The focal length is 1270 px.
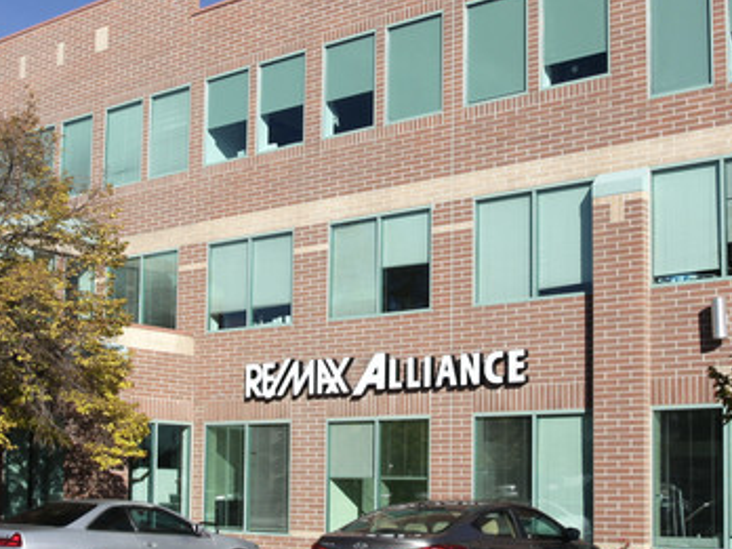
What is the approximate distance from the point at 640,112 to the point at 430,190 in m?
4.35

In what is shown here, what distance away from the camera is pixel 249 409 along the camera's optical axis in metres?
25.2

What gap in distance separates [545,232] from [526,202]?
2.22ft

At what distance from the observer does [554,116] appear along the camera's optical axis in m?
21.4

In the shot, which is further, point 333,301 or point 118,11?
point 118,11

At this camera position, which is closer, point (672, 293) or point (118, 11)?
point (672, 293)

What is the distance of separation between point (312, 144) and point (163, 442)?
6.70 meters

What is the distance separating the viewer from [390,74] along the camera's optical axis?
24.1 meters

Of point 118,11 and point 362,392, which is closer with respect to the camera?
point 362,392

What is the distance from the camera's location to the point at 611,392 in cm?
1974

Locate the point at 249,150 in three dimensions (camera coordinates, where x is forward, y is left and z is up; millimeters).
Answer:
(26330, 2423, 2585)

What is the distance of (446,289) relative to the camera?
73.7 feet

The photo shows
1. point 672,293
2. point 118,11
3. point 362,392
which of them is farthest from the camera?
point 118,11

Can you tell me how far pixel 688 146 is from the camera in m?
19.6

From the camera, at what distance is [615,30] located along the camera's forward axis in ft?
68.4

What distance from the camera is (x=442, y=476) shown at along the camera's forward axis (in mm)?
21914

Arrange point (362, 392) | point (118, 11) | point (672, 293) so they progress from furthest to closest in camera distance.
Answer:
point (118, 11) → point (362, 392) → point (672, 293)

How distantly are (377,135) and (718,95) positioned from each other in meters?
6.92

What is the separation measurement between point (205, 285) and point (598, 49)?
9.93 metres

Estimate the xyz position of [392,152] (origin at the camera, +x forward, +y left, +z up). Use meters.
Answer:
(23.73, -0.49, 2.29)

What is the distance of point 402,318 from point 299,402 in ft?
9.43

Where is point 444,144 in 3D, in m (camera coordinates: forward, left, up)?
(22.95, -1.43, 2.37)

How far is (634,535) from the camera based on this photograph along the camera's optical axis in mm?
19252
